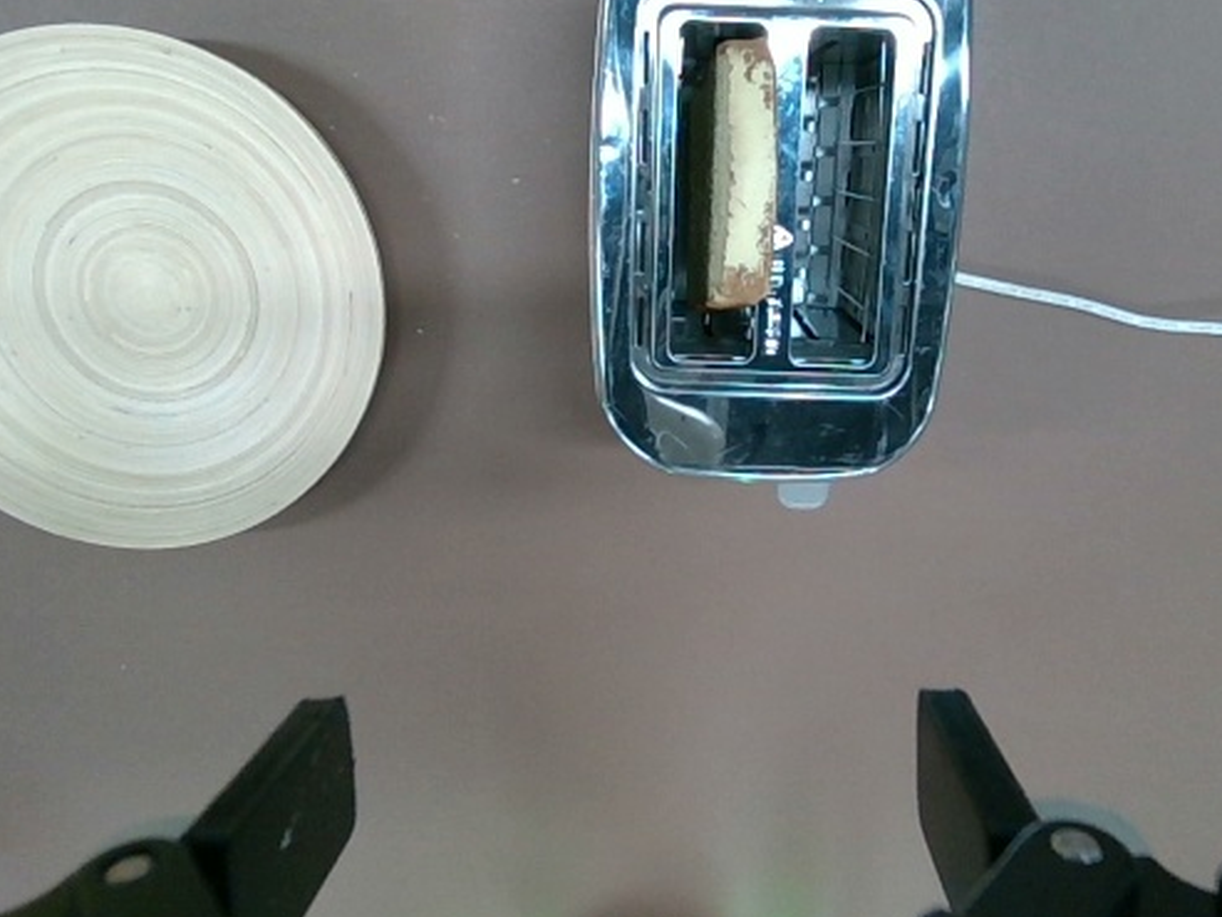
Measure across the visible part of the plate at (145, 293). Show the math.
True span ≈ 29.6 cm
Opposite edges: (142, 33), (142, 546)
Span in the image = 546 - 33 = 513 px
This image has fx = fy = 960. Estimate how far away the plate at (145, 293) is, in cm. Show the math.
Depth = focal length × true span / span in the image = 960 × 29.6 / 513 = 55.4 cm
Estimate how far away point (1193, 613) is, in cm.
63.1
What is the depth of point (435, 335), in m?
0.586
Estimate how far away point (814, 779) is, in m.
0.652
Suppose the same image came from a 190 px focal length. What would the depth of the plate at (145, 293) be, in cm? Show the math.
Depth = focal length × true span / span in the image = 190 × 29.6 / 513 = 11.0 cm
